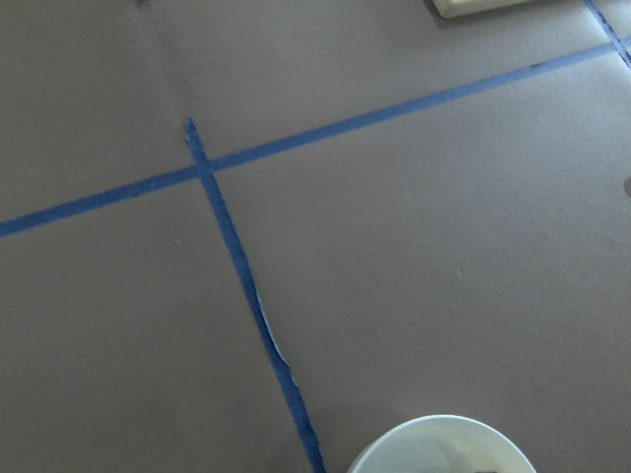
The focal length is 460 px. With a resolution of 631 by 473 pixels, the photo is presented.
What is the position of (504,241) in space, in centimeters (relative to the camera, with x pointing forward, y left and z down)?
(34.2, -14.0, 0.2)

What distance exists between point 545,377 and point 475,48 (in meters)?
0.27

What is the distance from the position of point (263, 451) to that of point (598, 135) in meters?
0.36

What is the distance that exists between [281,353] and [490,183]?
20.4 centimetres

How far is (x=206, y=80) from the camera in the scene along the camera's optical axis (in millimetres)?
332

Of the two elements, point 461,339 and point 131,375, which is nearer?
point 131,375

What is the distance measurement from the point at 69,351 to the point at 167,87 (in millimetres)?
187

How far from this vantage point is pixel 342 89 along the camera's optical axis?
0.35 metres

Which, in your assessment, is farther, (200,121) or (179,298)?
(200,121)

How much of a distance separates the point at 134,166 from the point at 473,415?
0.904ft

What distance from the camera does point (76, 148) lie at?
0.983ft

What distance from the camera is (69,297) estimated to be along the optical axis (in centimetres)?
27.2

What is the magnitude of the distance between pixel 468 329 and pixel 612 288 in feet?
0.42

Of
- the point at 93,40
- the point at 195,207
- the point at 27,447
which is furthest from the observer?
the point at 93,40

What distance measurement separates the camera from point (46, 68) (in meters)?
0.31

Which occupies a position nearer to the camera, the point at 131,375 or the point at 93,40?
the point at 131,375

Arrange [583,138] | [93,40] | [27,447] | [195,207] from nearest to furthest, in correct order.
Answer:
1. [27,447]
2. [195,207]
3. [93,40]
4. [583,138]

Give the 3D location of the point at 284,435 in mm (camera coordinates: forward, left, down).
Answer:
(273, 19, 117)

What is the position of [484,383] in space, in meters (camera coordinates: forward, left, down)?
(0.306, -0.112, 0.097)

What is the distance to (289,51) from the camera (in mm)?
353

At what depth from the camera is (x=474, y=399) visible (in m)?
0.30

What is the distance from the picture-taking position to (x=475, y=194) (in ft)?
1.14

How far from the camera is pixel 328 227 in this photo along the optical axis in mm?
319
